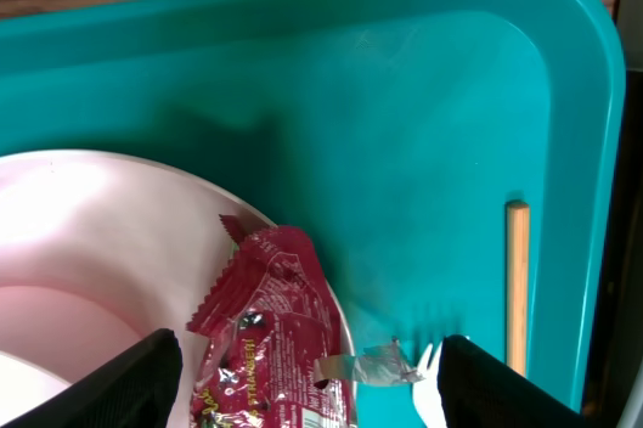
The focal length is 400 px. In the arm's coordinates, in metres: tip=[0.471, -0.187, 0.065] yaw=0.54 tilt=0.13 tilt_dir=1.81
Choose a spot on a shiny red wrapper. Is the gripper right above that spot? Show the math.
Shiny red wrapper: pixel (265, 317)
Spot straight below the gripper: (304, 298)
Gap right in the image ≈ -0.012 m
Gap up in the image ≈ -0.004 m
Image right, in the arm's axes = (cos(yaw), sin(yaw)) = (cos(0.54), sin(0.54)) = (0.858, 0.514)
Image up, in the arm's axes = (-sin(yaw), cos(yaw)) = (-0.514, 0.858)
Move = gap right × image right + gap up × image up = -0.012 × (0.858, 0.514) + (-0.004) × (-0.514, 0.858) = (-0.008, -0.010) m
Target = tip + move = (0.471, -0.187) + (-0.008, -0.010) = (0.463, -0.197) m
Distance to move = √((-0.008)² + (-0.010)²) = 0.013 m
Lined up (within 0.02 m)? 0.013 < 0.02, so yes
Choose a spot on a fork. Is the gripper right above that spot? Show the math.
Fork: pixel (427, 399)
Spot straight below the gripper: (304, 298)
Gap right in the image ≈ 0.057 m
Gap up in the image ≈ -0.075 m
Image right, in the arm's axes = (cos(yaw), sin(yaw)) = (cos(0.54), sin(0.54)) = (0.858, 0.514)
Image up, in the arm's axes = (-sin(yaw), cos(yaw)) = (-0.514, 0.858)
Move = gap right × image right + gap up × image up = 0.057 × (0.858, 0.514) + (-0.075) × (-0.514, 0.858) = (0.087, -0.035) m
Target = tip + move = (0.471, -0.187) + (0.087, -0.035) = (0.558, -0.222) m
Distance to move = √(0.087² + (-0.035)²) = 0.094 m
Lined up (within 0.02 m)? 0.094 ≥ 0.02, so no
